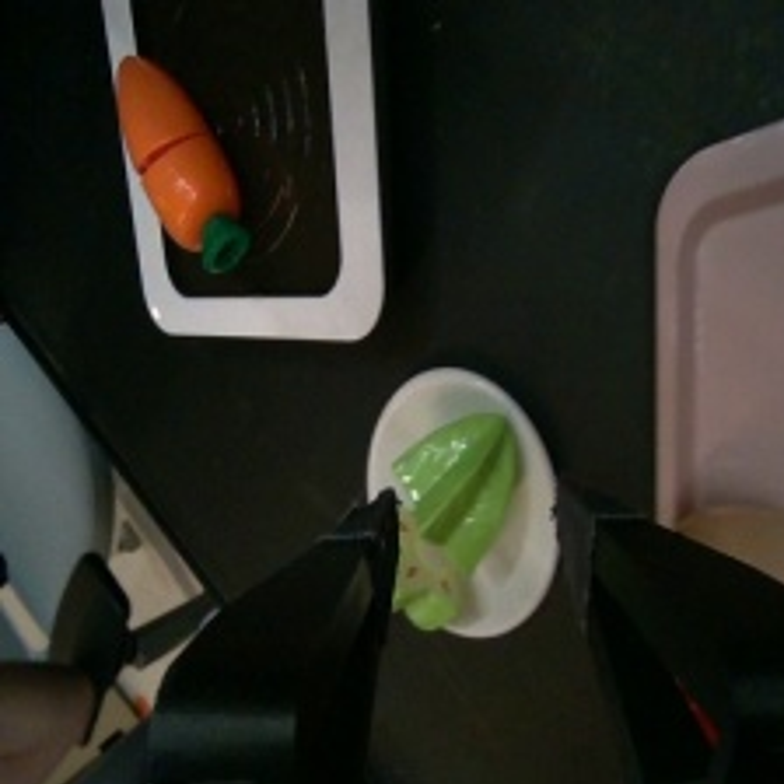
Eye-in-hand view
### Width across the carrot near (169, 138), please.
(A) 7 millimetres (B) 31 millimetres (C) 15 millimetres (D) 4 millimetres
(B)

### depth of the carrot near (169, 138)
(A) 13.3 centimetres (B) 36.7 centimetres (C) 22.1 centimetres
(C)

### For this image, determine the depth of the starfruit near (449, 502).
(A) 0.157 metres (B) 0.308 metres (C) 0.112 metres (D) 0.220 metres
(D)

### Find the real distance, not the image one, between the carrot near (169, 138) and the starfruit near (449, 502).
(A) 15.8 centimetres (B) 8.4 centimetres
(A)

